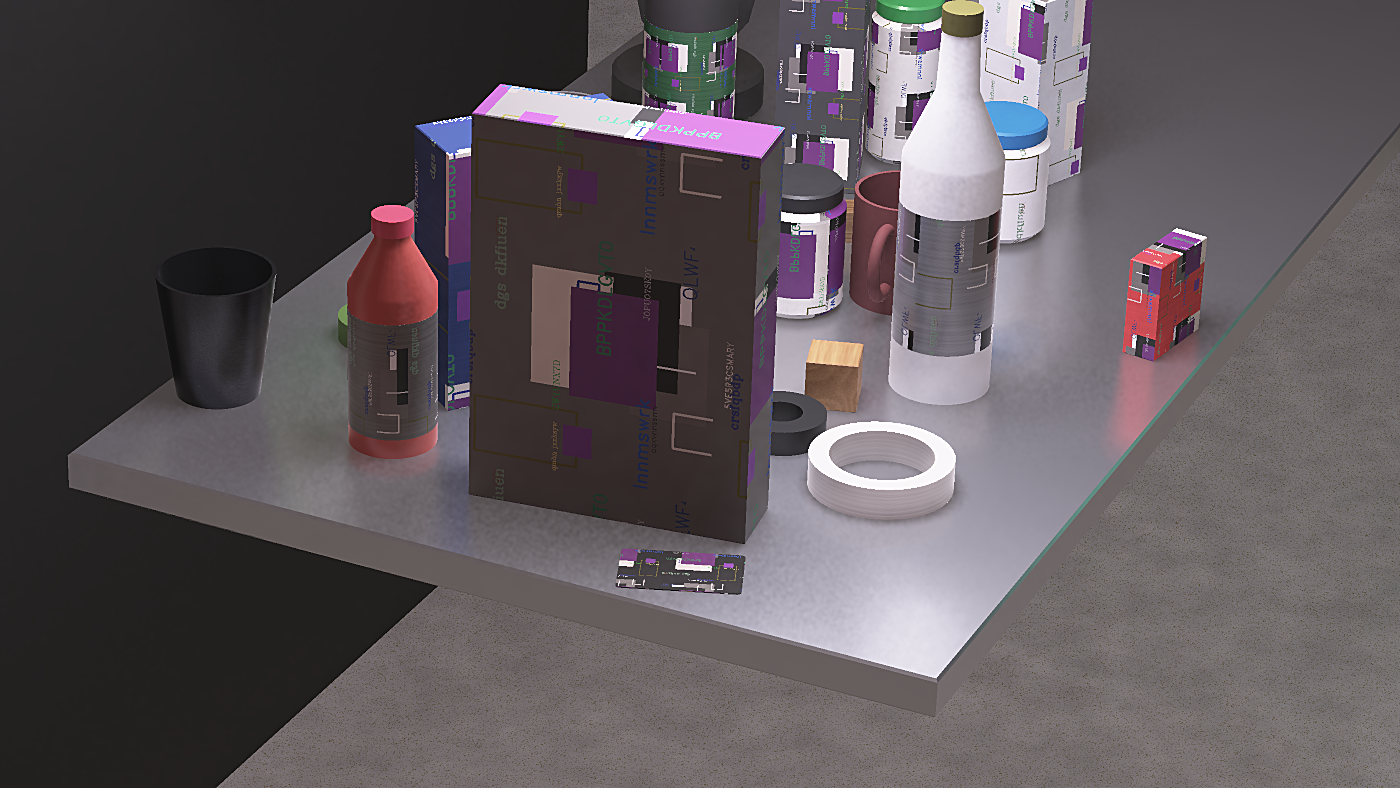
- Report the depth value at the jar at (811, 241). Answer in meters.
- It's roughly 3.12 metres from the lens.
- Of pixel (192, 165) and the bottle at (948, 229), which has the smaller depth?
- That would be the bottle at (948, 229).
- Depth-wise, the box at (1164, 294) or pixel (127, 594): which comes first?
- The box at (1164, 294) is closer to the camera.
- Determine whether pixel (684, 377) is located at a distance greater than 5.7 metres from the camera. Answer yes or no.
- no
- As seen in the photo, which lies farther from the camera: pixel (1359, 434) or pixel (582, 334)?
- Pixel (1359, 434), by depth.
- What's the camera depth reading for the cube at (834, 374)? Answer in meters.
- Maybe 3.00 metres.
